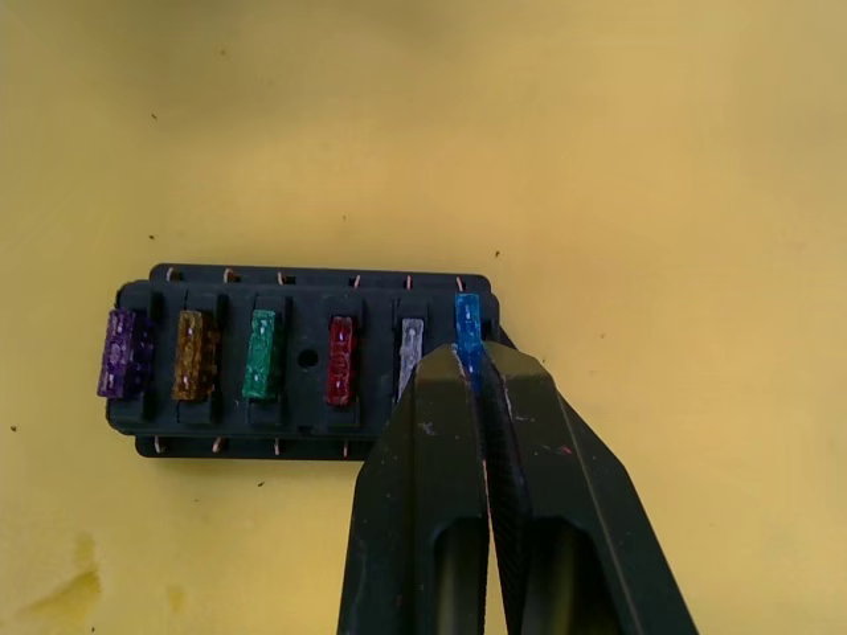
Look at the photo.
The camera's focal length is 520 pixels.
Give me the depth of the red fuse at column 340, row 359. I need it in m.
0.122 m

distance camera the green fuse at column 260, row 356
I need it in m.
0.120 m

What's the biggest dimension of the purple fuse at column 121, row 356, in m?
0.020 m

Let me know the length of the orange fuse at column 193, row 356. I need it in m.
0.021 m

